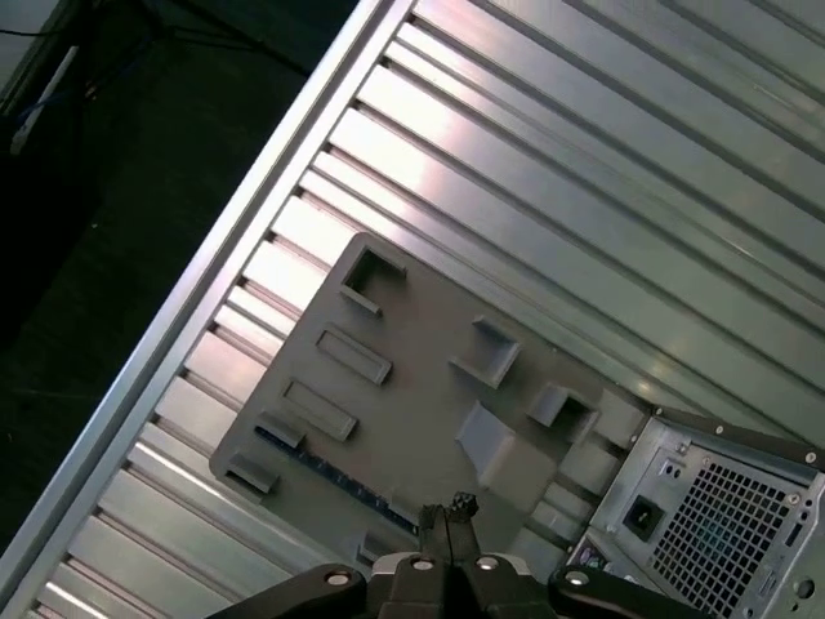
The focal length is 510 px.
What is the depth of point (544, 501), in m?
0.378
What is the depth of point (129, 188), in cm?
118.6
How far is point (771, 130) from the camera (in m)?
0.386
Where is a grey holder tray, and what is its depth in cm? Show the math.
Location: (405, 390)
Endpoints: (363, 501), (488, 304)
Apparent size = √((488 − 363)² + (501 − 304)²) = 233 px
Actual size ≈ 16.5 cm
Distance from the camera = focal length × actual size / apparent size = 510 × 16.5 / 233 = 36.1 cm
